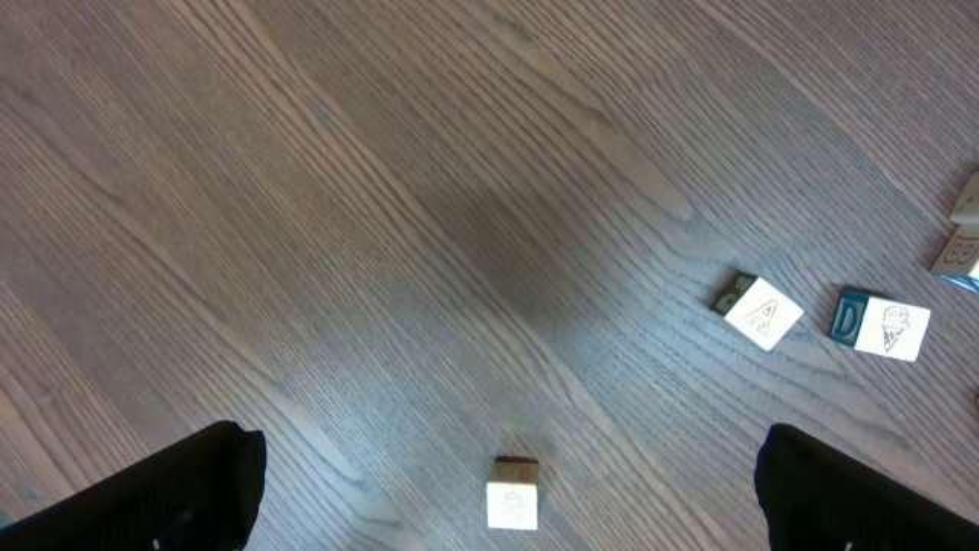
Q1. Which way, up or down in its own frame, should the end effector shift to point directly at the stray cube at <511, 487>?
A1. down

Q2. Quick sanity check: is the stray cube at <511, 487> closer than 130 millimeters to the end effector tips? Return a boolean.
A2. false

